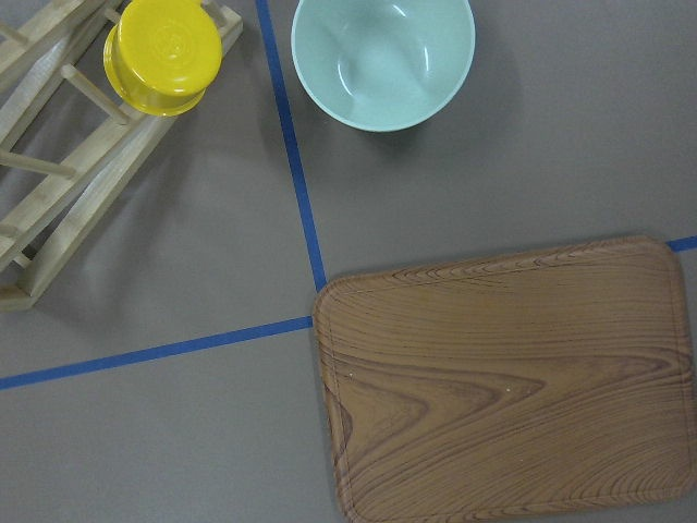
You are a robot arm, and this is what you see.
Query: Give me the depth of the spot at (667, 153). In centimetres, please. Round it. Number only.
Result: 42
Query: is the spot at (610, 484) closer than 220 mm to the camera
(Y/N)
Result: N
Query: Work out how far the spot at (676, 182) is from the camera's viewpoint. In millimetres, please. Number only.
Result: 417
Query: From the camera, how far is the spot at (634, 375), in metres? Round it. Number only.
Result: 0.40
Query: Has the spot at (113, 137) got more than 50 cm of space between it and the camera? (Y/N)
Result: N
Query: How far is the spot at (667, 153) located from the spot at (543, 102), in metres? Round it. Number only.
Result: 0.11
